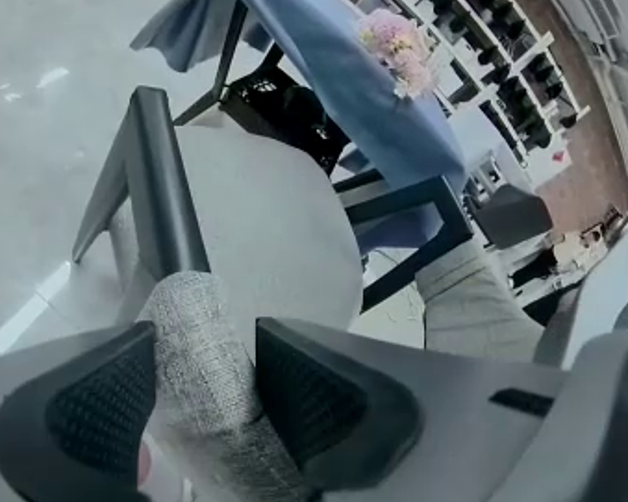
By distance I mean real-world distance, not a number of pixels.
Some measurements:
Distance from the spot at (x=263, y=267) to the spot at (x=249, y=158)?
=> about 17.8 centimeters
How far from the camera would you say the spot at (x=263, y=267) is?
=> about 36.1 centimeters
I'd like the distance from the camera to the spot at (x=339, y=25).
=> about 39.6 centimeters
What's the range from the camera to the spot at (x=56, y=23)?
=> about 56.6 centimeters
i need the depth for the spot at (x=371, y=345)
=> about 8.4 centimeters
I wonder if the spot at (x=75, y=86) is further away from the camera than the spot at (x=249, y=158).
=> yes
